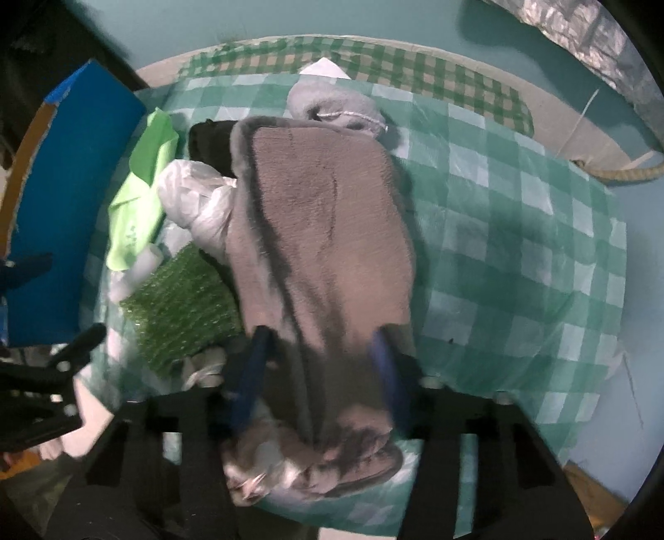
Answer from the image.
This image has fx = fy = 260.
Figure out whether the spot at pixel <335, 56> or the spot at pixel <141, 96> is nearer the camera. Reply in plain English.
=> Of the spot at pixel <335, 56> and the spot at pixel <141, 96>, the one nearer the lens is the spot at pixel <141, 96>.
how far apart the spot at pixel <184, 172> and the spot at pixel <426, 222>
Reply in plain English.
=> The spot at pixel <184, 172> and the spot at pixel <426, 222> sit about 15.4 cm from each other.
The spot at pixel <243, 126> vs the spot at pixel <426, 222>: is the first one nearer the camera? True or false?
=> true
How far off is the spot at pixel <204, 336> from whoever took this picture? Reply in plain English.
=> Relative to the camera, the spot at pixel <204, 336> sits at a depth of 16.0 cm.
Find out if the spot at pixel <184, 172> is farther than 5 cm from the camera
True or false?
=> true
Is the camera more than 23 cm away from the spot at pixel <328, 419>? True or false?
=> false
